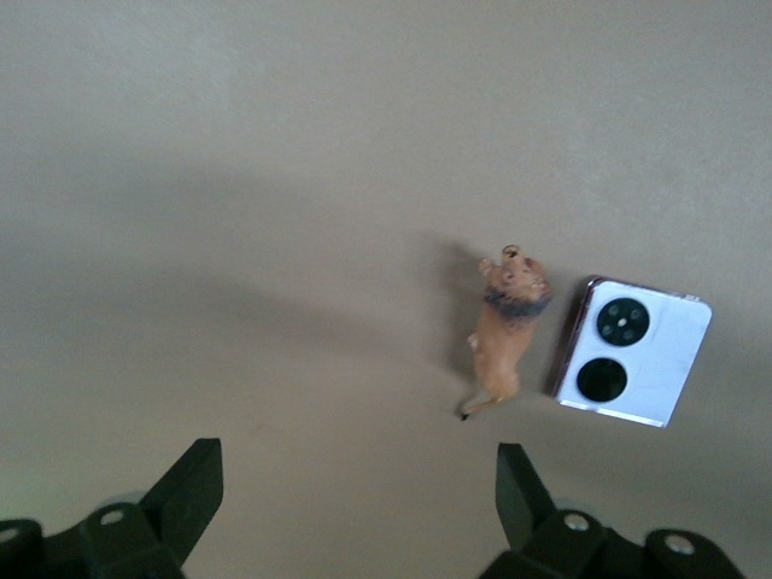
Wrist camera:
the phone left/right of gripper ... right
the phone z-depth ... 28.6cm
